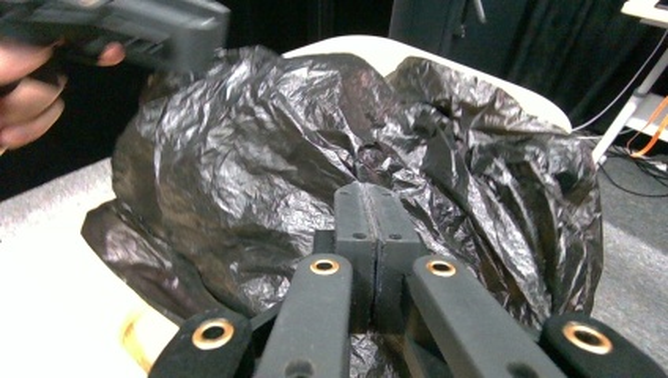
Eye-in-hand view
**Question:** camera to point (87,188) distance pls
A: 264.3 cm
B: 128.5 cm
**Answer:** B

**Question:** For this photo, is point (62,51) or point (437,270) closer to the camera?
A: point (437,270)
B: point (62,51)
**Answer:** A

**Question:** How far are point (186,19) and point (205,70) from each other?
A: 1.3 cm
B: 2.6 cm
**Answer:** B

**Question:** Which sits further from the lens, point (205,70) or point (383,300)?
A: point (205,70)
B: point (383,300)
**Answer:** A

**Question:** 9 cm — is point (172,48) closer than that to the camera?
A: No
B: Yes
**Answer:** A

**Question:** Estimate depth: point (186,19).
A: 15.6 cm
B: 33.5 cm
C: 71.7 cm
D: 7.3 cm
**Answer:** A

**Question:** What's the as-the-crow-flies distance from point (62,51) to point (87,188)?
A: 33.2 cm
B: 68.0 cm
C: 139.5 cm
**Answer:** C

